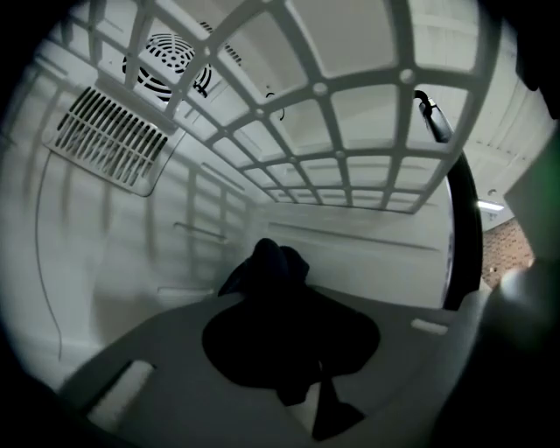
**Which would the camera see as farther away: the cloth at column 271, row 280 or pixel column 369, row 136?**
pixel column 369, row 136

**What distance is pixel column 205, row 279 from the camera at?**
11.8 cm

**Give me the range from the camera to pixel column 179, row 192.**
9.4 cm

**How long would a straight line from pixel column 179, row 192 to the cloth at column 271, row 280 be?**
10.4 cm

